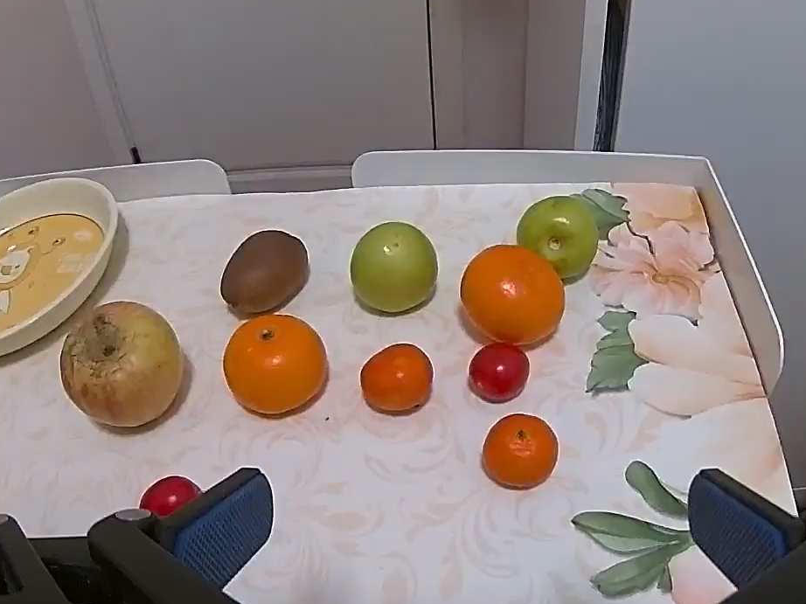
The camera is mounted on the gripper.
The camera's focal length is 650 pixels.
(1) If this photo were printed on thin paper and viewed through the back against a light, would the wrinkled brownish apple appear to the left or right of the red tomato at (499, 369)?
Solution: right
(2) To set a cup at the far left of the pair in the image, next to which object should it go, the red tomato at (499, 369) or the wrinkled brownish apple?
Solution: the wrinkled brownish apple
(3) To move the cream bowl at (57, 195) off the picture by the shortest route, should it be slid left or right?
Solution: left
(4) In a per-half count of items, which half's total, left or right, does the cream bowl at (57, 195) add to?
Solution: left
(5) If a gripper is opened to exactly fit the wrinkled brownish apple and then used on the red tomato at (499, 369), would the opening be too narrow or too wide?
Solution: too wide
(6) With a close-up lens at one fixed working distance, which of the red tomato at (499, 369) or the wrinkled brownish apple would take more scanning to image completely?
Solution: the wrinkled brownish apple
